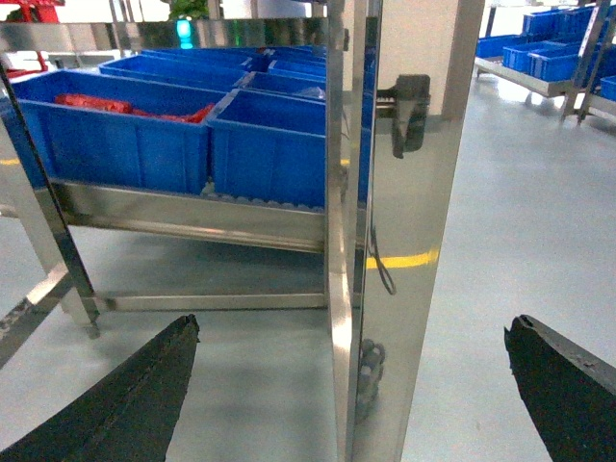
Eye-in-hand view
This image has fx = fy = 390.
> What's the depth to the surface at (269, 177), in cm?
88.0
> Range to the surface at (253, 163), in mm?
859
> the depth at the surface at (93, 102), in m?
1.033
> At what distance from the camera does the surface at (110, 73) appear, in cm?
119.7
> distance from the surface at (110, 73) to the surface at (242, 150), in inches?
26.8
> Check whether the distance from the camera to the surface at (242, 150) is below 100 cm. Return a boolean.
true
